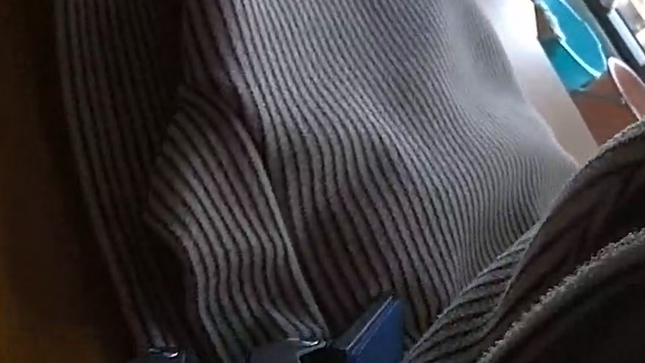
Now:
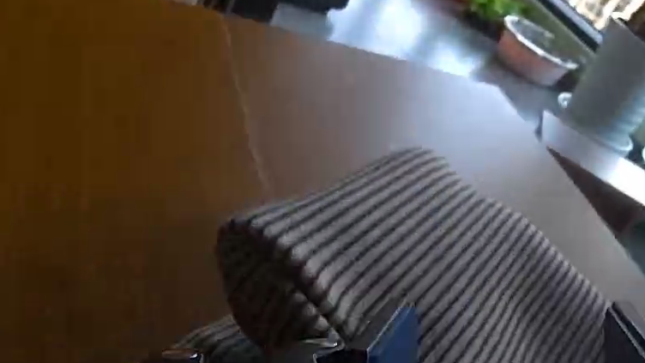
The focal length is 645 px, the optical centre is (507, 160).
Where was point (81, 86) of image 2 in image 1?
out of view
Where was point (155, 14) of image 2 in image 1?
out of view
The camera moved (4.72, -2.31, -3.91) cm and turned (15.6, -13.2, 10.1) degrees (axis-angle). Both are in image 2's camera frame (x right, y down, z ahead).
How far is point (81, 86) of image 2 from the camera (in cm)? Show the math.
In image 1: out of view, so can't triangulate
Depth ≈ 27.1 cm
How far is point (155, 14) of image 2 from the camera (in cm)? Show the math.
In image 1: out of view, so can't triangulate
Depth ≈ 36.1 cm
